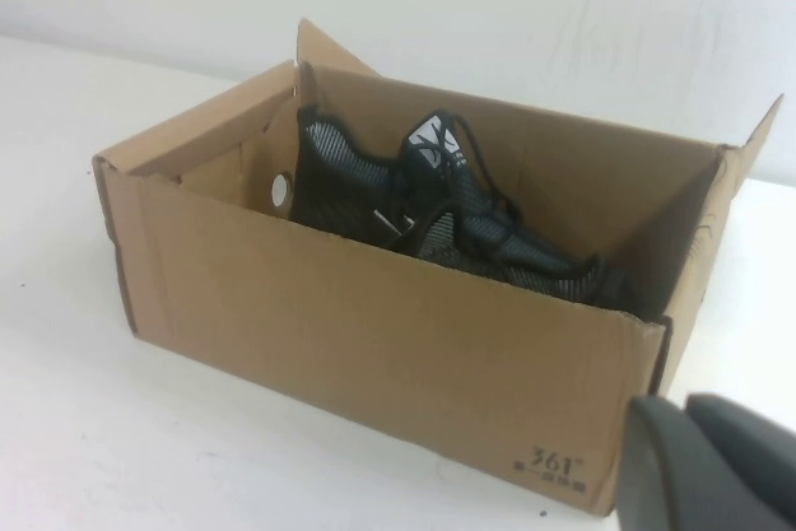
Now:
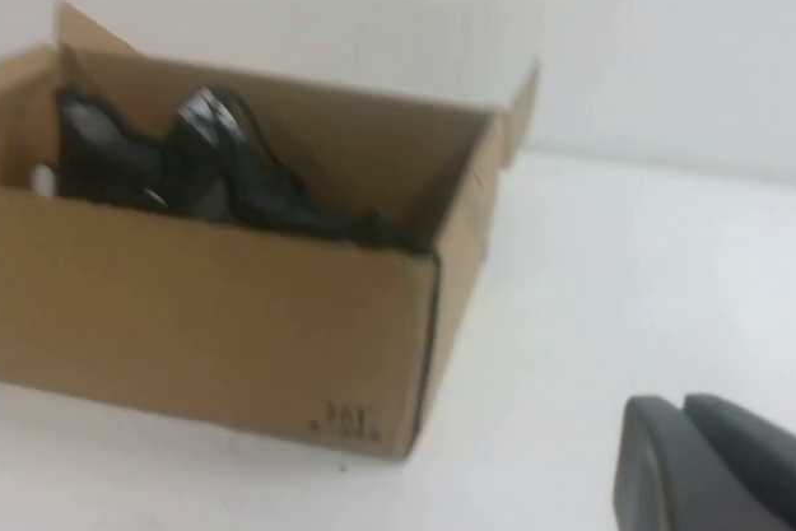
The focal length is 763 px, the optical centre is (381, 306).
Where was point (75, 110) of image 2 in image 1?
[315, 129]
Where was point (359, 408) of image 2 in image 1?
[566, 456]
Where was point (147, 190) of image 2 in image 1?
[375, 212]
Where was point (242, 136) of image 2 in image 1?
[464, 163]
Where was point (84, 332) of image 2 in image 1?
[312, 349]
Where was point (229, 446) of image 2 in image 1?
[433, 471]
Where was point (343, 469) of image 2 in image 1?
[544, 513]
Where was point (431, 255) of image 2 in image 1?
[664, 322]
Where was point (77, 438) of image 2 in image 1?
[297, 444]
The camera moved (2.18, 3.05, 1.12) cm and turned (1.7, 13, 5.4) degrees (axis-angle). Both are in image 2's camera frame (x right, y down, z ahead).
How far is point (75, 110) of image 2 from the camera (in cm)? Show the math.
Same point in image 1: (315, 129)
Lens distortion: small
Corrected for the turn = (315, 129) rotated by (-1.7, -13, -5.4) degrees = (119, 160)
Parallax in y = 160 - 110 = 50 px
Pixels from centre = 160 - 306 = -146 px
Depth = (focal length * move down - pixels from centre * move ahead) / parallax = (763 * 3.05 - (-146) * 1.12) / 50 = (2327.15 - (-163.52)) / 50 = 2490.67 / 50 = 49.8 cm
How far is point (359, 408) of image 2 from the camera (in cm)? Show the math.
Same point in image 1: (566, 456)
Lens distortion: small
Corrected for the turn = (566, 456) rotated by (-1.7, -13, -5.4) degrees = (404, 465)
Parallax in y = 465 - 408 = 57 px
Pixels from centre = 465 - 306 = 159 px
Depth = (focal length * move down - pixels from centre * move ahead) / parallax = (763 * 3.05 - 159 * 1.12) / 57 = (2327.15 - 178.08) / 57 = 2149.07 / 57 = 37.7 cm
